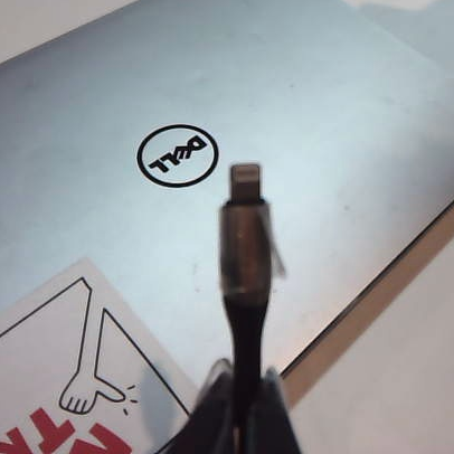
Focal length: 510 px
Input: From the Dell logo at (178, 154) to the silver laptop at (91, 147): what is the 3D move in camera-relative left/right, up/down and forward/back?
Output: 0.043 meters to the left, 0.004 meters up and 0.002 meters back
Input: With an aperture of 0.09 meters, is the gripper wide enough for the Dell logo? Reply YES or NO.
Output: YES
